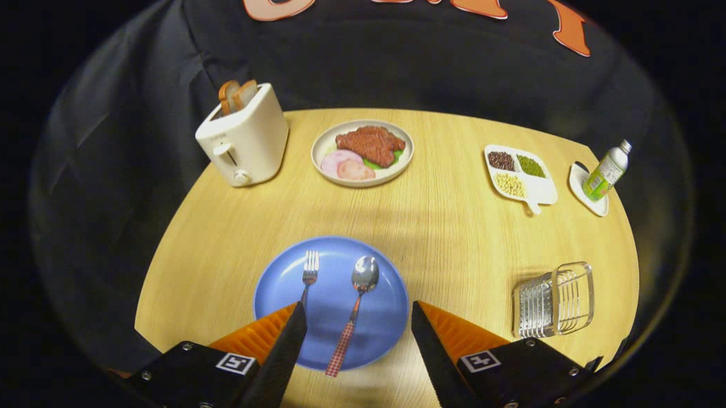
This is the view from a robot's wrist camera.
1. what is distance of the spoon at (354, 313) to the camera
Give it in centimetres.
roughly 25 cm
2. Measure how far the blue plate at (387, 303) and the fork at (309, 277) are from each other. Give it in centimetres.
roughly 11 cm
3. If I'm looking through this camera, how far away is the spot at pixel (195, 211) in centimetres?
roughly 40 cm
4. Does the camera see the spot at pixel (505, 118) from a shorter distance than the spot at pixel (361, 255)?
no
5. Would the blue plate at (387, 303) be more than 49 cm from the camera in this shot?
no
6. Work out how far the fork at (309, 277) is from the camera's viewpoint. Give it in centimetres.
roughly 29 cm
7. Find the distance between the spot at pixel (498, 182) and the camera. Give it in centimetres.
roughly 36 cm
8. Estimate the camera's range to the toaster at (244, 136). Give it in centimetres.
roughly 32 cm
